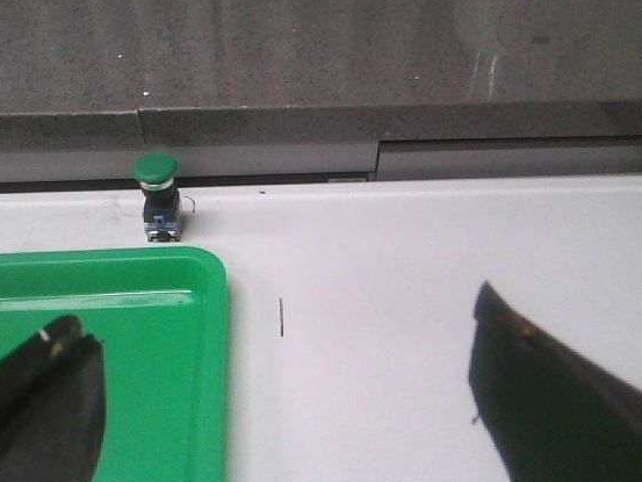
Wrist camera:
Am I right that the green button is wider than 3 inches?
No
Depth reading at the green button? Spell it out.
Nineteen inches
